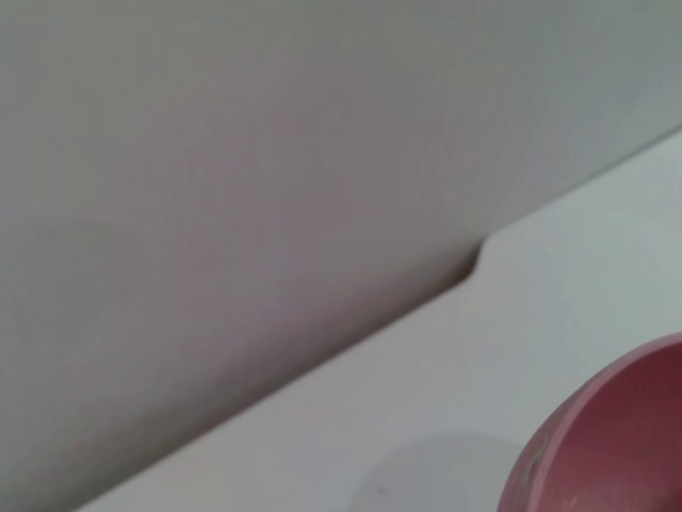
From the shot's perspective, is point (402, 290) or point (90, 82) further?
point (402, 290)

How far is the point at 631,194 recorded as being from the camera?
1.766 feet

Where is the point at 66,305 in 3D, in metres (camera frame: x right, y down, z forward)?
(-0.108, 0.019, 0.264)

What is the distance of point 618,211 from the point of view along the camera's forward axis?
1.706ft

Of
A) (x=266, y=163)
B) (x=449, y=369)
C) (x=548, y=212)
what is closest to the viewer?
(x=266, y=163)

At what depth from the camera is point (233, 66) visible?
24.6cm

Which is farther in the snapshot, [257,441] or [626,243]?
[626,243]

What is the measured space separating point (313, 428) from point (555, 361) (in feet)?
0.509

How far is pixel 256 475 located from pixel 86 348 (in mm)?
108

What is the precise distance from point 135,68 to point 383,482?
0.228 m

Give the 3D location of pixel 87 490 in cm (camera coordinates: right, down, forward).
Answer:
(-12.9, 12.2, 34.4)

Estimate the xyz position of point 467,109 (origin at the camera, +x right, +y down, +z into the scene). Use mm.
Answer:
(73, -82, 359)

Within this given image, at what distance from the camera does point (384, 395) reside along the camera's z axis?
1.221ft

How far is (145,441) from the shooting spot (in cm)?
35.2

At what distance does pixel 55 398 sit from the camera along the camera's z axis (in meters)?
0.292

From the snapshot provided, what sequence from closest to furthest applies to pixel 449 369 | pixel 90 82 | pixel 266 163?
pixel 90 82 < pixel 266 163 < pixel 449 369

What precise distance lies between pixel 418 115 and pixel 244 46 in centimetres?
11.9

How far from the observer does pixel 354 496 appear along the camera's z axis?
324 millimetres

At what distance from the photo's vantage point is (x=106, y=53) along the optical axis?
21.3 cm

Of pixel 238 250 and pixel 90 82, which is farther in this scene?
pixel 238 250

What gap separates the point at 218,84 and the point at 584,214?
36.0 cm

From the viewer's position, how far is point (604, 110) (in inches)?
18.49

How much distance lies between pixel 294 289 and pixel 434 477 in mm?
122
